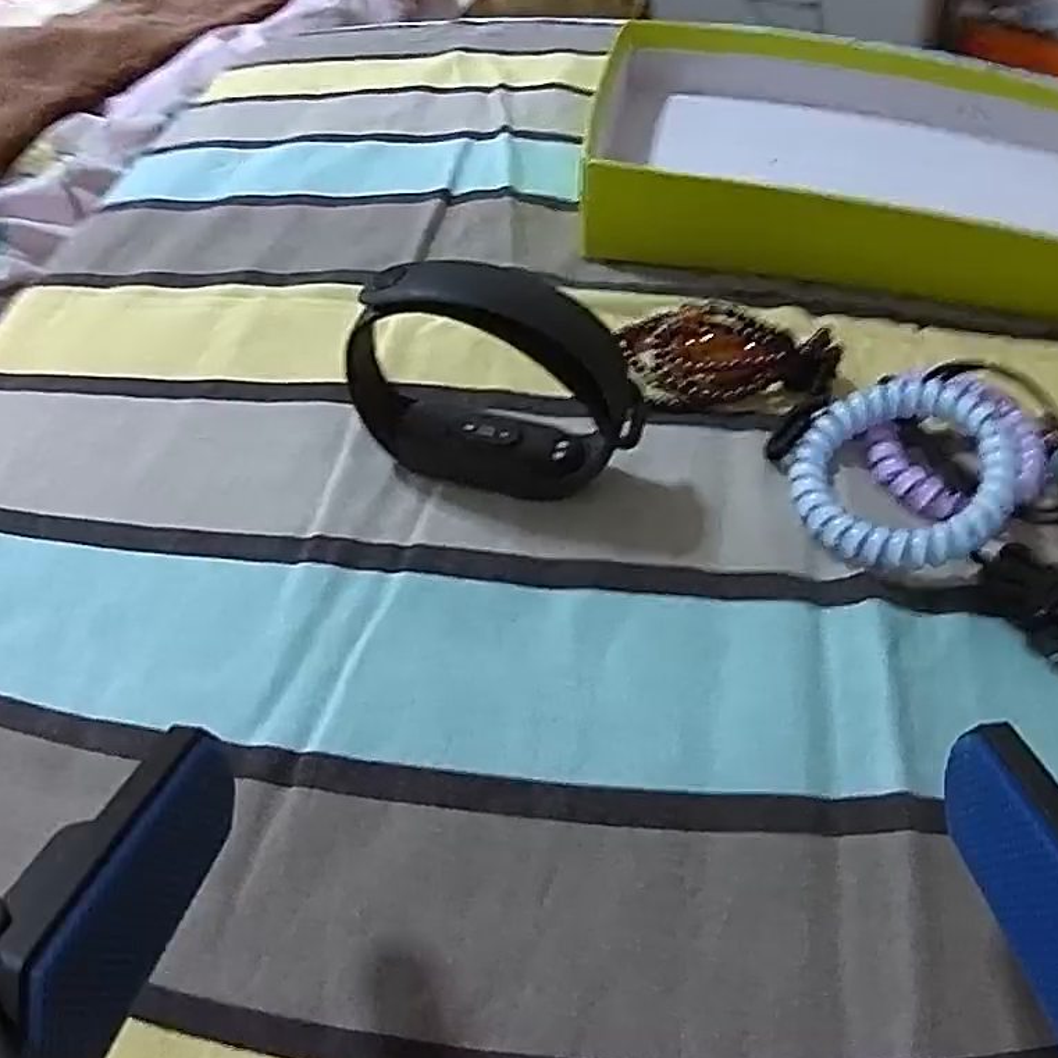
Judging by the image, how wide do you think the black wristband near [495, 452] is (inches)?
Around 2.6 in

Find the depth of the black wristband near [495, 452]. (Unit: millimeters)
Around 192 mm

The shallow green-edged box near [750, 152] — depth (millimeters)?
Around 308 mm

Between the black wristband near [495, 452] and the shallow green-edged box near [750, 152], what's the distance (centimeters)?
Around 18.7 cm

